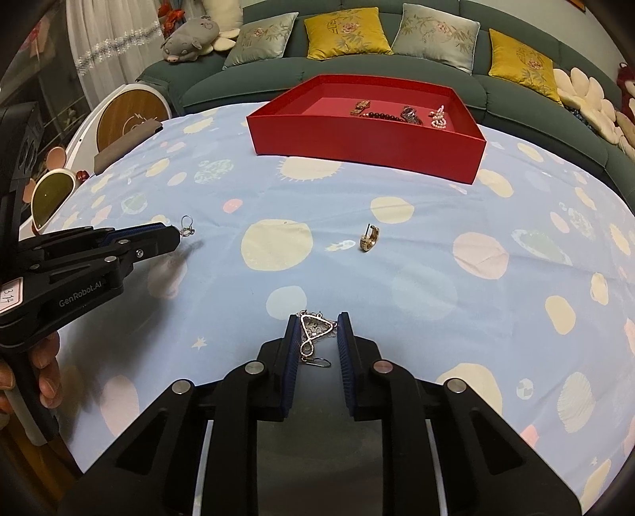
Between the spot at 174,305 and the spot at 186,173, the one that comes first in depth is the spot at 174,305.
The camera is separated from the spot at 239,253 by 0.172 meters.
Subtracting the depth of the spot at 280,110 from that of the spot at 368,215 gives -0.094 meters.
